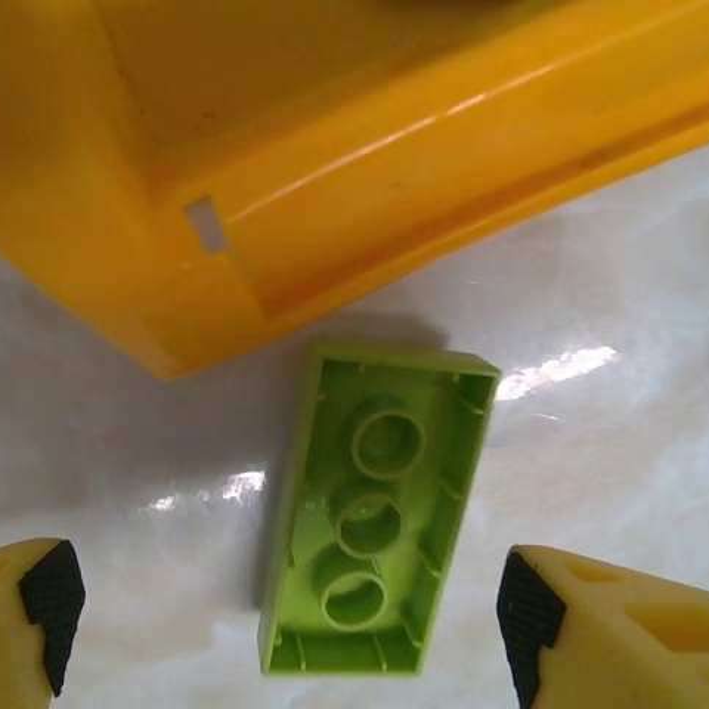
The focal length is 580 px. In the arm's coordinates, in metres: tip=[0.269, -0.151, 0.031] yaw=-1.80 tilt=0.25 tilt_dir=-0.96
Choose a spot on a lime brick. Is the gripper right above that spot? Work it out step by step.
Lime brick: pixel (375, 510)
Where the gripper would land: (277, 529)
Gap right in the image ≈ 0.018 m
Gap up in the image ≈ 0.002 m
Image right, in the arm's axes = (cos(yaw), sin(yaw)) = (cos(-1.80), sin(-1.80)) = (-0.227, -0.974)
Image up, in the arm's axes = (-sin(yaw), cos(yaw)) = (0.974, -0.227)
Move = gap right * image right + gap up * image up = 0.018 * (-0.227, -0.974) + 0.002 * (0.974, -0.227) = (-0.002, -0.018) m
Target = tip + move = (0.269, -0.151) + (-0.002, -0.018) = (0.267, -0.169) m
Length of the move = sqrt((-0.002)^2 + (-0.018)^2) = 0.018 m
Lined up (within 0.02 m)? 0.018 < 0.02, so yes
